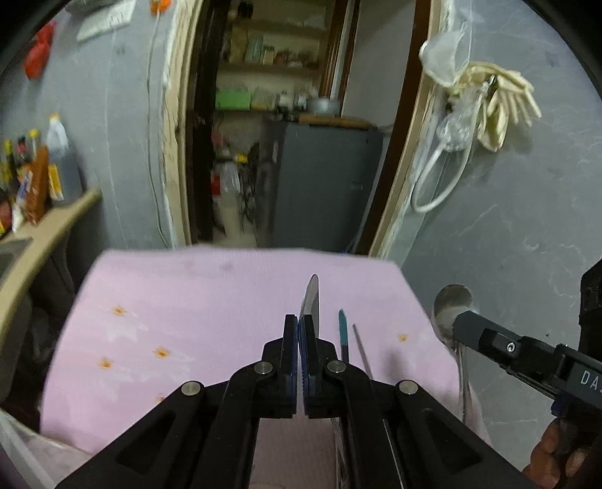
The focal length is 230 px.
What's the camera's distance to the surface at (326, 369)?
8.0 cm.

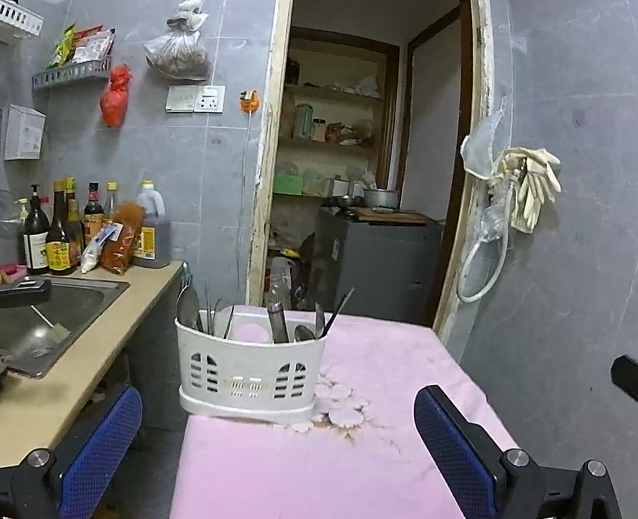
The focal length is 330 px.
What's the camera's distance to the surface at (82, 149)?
80.1 cm.

